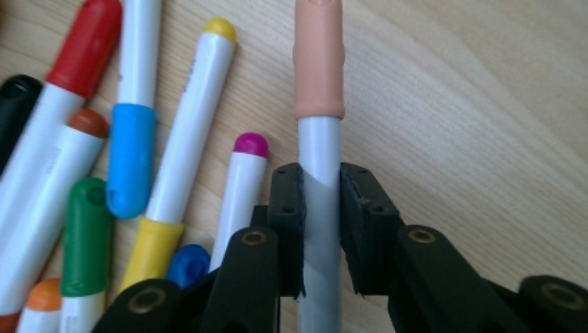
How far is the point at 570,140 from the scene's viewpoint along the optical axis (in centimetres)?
13.1

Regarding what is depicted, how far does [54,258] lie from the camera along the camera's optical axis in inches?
5.24

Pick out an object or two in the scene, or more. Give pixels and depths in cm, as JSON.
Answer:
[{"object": "peach cap", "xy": [319, 78], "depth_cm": 8.9}]

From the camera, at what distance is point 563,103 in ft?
0.433

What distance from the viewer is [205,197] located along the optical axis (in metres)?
0.134

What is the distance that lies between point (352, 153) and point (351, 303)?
0.064m

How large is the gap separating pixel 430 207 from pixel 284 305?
0.075 m

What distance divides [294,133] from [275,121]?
1.0cm

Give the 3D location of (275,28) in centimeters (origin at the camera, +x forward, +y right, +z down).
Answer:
(13.9, -0.8, -6.4)

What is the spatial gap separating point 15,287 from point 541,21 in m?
0.252

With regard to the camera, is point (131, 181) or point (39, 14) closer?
point (131, 181)

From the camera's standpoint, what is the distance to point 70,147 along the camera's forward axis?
12.3 centimetres

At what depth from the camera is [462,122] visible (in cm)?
13.3

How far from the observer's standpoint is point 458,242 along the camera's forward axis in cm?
12.9

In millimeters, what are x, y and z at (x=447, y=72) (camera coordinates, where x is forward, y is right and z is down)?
(135, 69, -42)

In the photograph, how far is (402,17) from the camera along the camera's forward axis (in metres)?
0.137

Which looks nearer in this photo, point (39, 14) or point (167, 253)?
point (167, 253)
